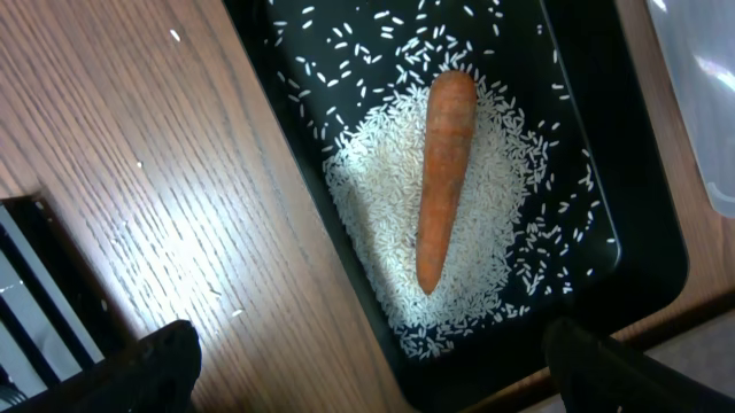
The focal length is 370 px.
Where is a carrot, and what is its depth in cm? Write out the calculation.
Pixel: (453, 98)
Edge pixels: (433, 289), (455, 71)
Apparent span = √((455 - 433)² + (289 - 71)²) = 219 px
True span ≈ 12.7 cm
Depth = focal length · true span / apparent span = 370 · 12.7 / 219 = 21.5 cm
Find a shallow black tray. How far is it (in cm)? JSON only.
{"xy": [445, 383], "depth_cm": 23.0}
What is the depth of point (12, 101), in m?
0.199
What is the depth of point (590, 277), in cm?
25.5
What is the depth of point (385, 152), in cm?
22.5
